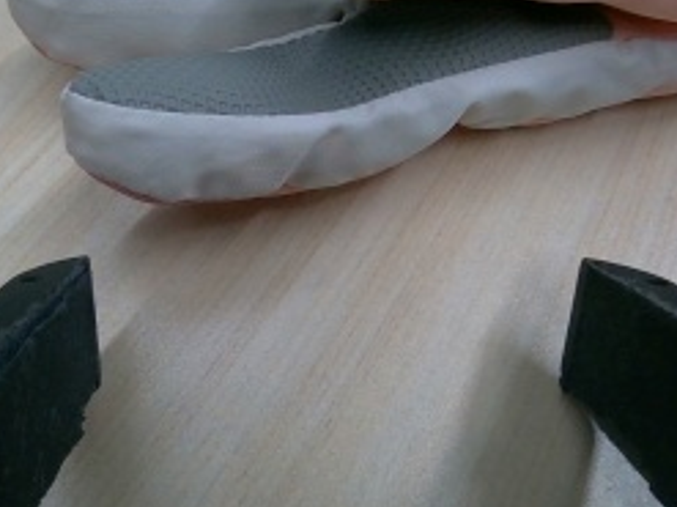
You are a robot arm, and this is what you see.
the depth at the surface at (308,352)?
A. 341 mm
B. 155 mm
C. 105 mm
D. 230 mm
C.
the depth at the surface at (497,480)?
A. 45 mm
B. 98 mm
B.
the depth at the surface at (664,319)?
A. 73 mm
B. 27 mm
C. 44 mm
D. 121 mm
A.
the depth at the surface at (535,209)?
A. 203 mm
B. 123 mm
B.
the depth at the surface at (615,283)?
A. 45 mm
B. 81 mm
B.
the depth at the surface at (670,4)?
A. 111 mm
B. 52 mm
A.
